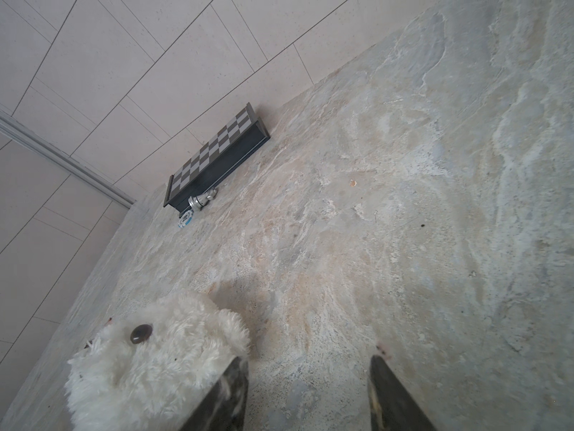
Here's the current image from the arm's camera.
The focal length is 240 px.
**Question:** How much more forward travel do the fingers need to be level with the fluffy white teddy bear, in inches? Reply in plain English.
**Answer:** I'd say 1.8 inches.

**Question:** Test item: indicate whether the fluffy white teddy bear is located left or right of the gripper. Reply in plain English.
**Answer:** The answer is left.

